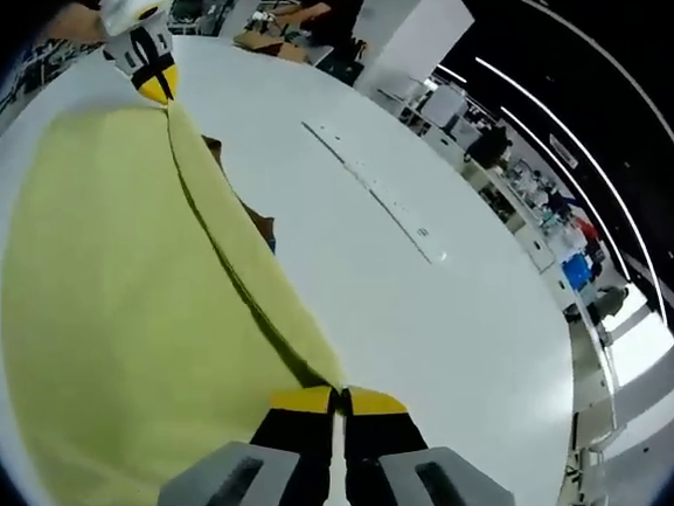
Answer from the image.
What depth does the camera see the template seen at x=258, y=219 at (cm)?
17.1 centimeters, roughly.
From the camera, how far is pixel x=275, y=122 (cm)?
It's 30.8 centimeters away.
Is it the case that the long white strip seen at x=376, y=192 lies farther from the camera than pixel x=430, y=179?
no
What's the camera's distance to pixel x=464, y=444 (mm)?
124 millimeters or so.
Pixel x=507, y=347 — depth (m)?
Depth: 0.231 meters.
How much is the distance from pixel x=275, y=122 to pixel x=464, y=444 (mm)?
It comes to 417 millimeters.
